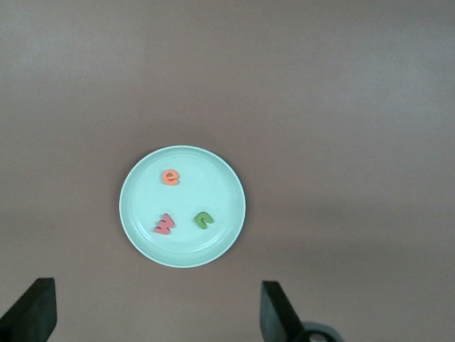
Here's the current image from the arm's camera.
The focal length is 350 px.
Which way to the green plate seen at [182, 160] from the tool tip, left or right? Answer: right
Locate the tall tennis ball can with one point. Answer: Not in frame
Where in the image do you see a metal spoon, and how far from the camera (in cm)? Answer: Can't see any metal spoon
